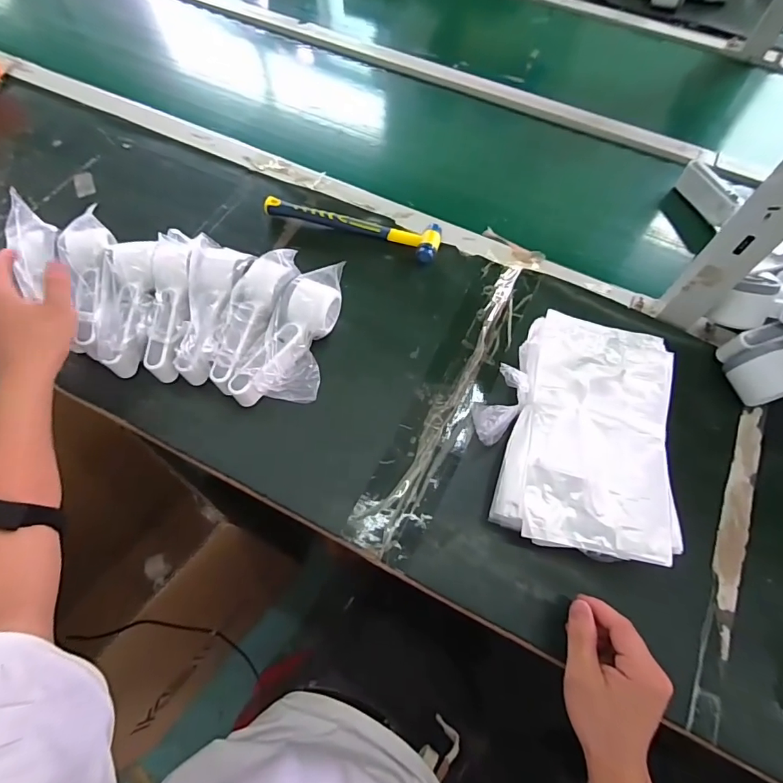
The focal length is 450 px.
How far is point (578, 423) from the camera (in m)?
0.434
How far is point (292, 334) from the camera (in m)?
0.486
